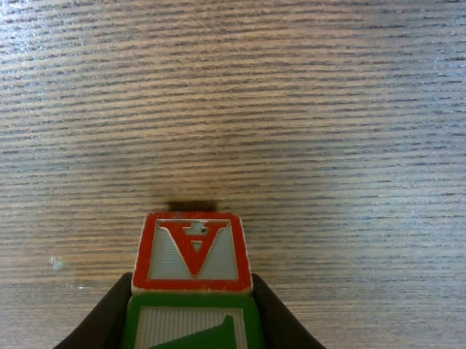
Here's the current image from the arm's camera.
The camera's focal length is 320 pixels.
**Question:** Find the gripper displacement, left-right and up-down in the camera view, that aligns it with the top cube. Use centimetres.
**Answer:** 0.0 cm to the right and 1.7 cm up

